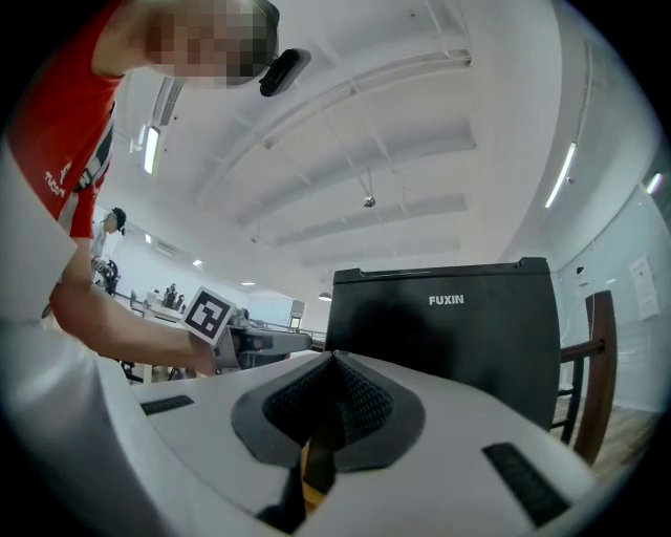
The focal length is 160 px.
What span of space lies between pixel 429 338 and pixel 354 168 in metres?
2.434

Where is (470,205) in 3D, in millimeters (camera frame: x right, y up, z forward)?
(3050, 1452, 2775)

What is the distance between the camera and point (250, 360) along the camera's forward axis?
0.728 feet

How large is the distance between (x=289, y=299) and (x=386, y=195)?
16.935 ft

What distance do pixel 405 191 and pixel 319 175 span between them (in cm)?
180.1

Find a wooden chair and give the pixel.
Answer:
(591, 367)

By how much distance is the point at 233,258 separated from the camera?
4783mm

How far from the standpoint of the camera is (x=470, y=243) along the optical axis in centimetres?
363.6

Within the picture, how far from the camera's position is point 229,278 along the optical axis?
5002 millimetres

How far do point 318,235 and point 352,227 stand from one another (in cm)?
103.9

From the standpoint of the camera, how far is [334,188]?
10.014 feet

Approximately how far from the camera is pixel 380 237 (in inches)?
170.63

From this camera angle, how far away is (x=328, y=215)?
153.81 inches

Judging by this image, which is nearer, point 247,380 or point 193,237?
point 247,380

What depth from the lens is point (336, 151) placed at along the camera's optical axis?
234.6cm

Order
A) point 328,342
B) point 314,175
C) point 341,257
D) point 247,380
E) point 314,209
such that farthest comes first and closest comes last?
point 341,257 → point 314,209 → point 314,175 → point 328,342 → point 247,380

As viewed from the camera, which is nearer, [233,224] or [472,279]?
[472,279]

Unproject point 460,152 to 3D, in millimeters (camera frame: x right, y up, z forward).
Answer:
(2025, 1880, 1788)
